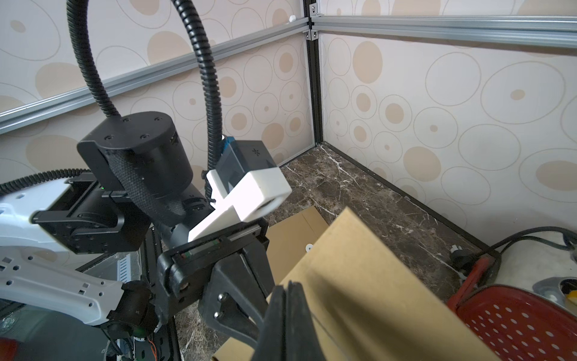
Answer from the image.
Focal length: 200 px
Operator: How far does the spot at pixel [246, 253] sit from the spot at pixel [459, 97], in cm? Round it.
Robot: 54 cm
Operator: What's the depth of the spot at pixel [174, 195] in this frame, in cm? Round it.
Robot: 19 cm
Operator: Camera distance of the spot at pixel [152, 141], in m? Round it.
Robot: 0.16 m
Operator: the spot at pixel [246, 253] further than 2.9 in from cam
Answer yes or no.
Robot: yes
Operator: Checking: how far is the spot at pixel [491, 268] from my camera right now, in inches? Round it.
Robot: 14 in
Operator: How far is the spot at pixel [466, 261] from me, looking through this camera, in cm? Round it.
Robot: 45 cm
